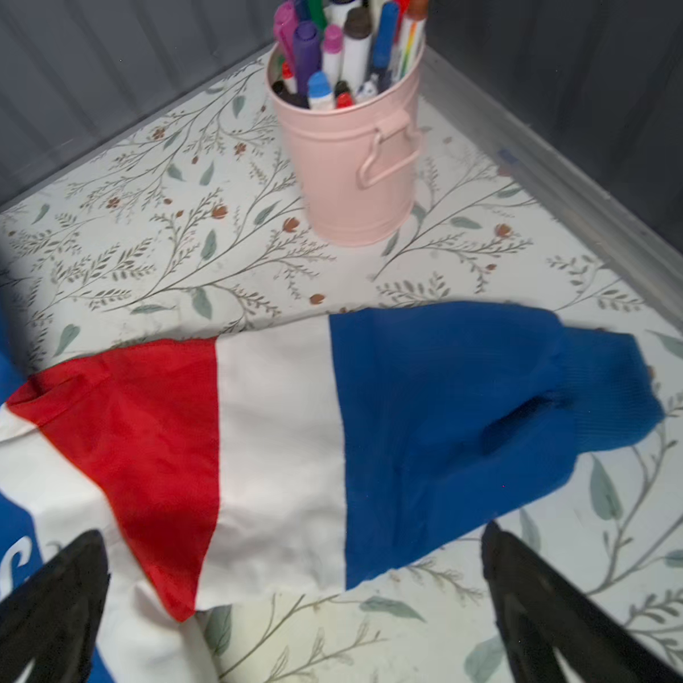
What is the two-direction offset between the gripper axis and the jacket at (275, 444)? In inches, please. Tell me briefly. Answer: Move 0.9 inches to the left and 3.6 inches down.
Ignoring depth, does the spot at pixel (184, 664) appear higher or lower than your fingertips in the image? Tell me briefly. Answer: In the image, the spot at pixel (184, 664) appears lower than the fingertips.
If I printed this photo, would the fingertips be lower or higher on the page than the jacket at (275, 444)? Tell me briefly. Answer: In the photo, the fingertips appear lower than the jacket at (275, 444).
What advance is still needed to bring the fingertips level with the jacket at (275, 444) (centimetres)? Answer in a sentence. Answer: The along-axis distance from the fingertips to the jacket at (275, 444) works out to 14.3 centimetres.
